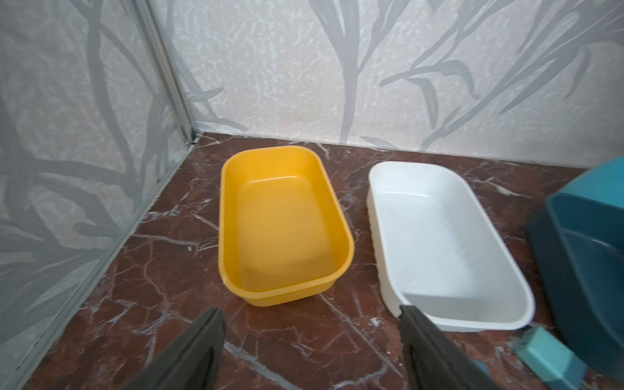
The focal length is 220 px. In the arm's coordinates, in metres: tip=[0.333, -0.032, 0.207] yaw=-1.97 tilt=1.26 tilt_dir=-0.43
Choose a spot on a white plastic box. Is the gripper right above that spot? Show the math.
White plastic box: pixel (447, 267)
Spot straight below the gripper: (297, 382)
Gap right in the image ≈ 0.221 m
Gap up in the image ≈ 0.127 m
Image right, in the arm's axes = (cos(yaw), sin(yaw)) = (cos(-1.97), sin(-1.97)) = (-0.389, -0.921)
Image up, in the arm's axes = (-sin(yaw), cos(yaw)) = (0.921, -0.389)
Move = gap right * image right + gap up * image up = 0.221 * (-0.389, -0.921) + 0.127 * (0.921, -0.389) = (0.031, -0.253) m
New position = tip + move = (0.333, -0.032) + (0.031, -0.253) = (0.364, -0.285) m
Length of the move = sqrt(0.031^2 + (-0.253)^2) = 0.255 m
Lined up (within 0.02 m)? 0.255 >= 0.02, so no
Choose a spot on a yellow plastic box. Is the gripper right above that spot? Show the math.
Yellow plastic box: pixel (284, 233)
Spot straight below the gripper: (297, 382)
Gap right in the image ≈ -0.027 m
Gap up in the image ≈ 0.174 m
Image right, in the arm's axes = (cos(yaw), sin(yaw)) = (cos(-1.97), sin(-1.97)) = (-0.389, -0.921)
Image up, in the arm's axes = (-sin(yaw), cos(yaw)) = (0.921, -0.389)
Move = gap right * image right + gap up * image up = -0.027 * (-0.389, -0.921) + 0.174 * (0.921, -0.389) = (0.171, -0.043) m
New position = tip + move = (0.333, -0.032) + (0.171, -0.043) = (0.504, -0.075) m
Length of the move = sqrt(0.171^2 + (-0.043)^2) = 0.176 m
Lined up (within 0.02 m)? 0.176 >= 0.02, so no
